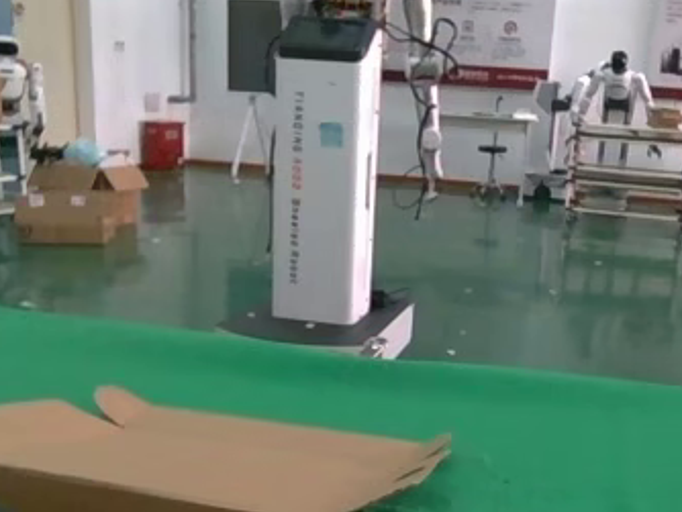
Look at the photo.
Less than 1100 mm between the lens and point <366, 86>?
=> No.
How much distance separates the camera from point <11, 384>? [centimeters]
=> 77.2
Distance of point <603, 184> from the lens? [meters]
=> 6.141
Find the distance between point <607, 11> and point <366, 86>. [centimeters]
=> 450.9
